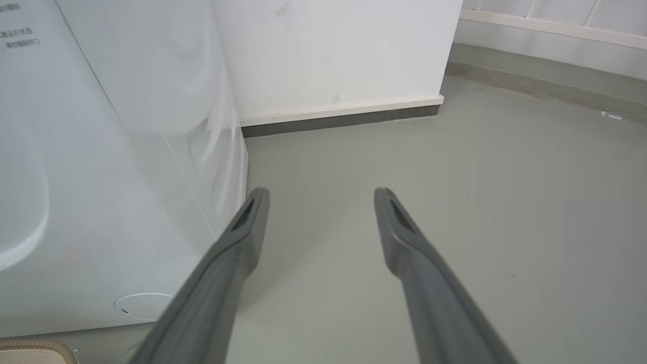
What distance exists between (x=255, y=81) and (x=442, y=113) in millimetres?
674

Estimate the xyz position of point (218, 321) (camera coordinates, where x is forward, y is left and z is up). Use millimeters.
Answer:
(67, 27, -35)

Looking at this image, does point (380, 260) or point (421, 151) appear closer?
point (380, 260)

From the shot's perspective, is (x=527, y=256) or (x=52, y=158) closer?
(x=52, y=158)

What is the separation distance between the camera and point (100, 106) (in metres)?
0.20

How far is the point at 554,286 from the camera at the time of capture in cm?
52.2

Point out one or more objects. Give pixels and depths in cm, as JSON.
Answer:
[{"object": "dark skirting", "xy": [340, 121], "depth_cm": 93.4}]

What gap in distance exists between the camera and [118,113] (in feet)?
0.69

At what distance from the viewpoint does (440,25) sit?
2.524ft

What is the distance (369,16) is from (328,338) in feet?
2.56

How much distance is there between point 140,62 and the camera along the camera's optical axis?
0.25m

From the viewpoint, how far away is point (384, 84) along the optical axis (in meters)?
0.87

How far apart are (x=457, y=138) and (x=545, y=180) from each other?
0.872ft

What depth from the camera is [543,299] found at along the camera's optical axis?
50.4cm

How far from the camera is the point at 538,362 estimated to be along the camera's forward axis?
1.410 feet

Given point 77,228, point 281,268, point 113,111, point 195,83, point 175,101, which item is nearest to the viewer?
point 113,111

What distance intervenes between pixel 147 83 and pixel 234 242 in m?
0.26

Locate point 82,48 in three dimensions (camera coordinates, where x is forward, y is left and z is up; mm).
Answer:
(175, 167, 93)
